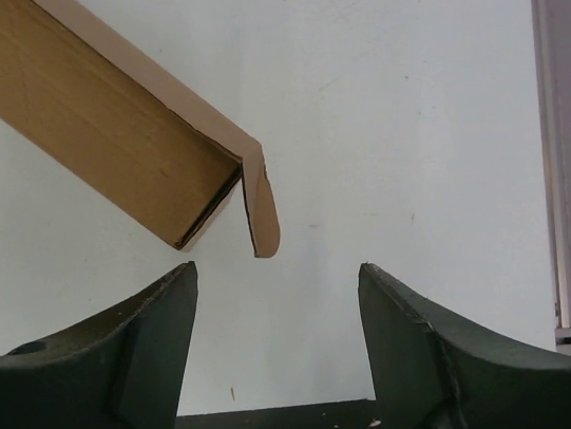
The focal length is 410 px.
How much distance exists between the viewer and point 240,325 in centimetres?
36.9

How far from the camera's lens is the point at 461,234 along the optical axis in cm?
42.7

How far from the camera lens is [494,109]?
45.6 centimetres

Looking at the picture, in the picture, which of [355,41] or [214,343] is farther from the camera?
[355,41]

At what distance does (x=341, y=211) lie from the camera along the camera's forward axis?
1.316 feet

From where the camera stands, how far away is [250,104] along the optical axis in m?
0.394

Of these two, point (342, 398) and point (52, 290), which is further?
point (342, 398)

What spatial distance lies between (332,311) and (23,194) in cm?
29.0

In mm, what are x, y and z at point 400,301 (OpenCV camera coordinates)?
(29, 22, 105)

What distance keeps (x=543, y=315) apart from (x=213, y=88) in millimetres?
414

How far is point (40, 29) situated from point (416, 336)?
204 millimetres

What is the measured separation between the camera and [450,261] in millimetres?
420

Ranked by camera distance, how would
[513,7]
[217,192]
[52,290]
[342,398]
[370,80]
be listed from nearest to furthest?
[217,192] < [52,290] < [342,398] < [370,80] < [513,7]

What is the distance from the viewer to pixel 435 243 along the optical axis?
0.419 meters

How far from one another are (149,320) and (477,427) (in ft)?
0.234

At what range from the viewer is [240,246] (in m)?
0.376

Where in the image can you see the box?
(86, 130)

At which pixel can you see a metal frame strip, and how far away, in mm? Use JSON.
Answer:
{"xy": [550, 163], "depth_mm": 472}

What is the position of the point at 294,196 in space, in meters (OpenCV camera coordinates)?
(0.009, -0.017, 0.393)
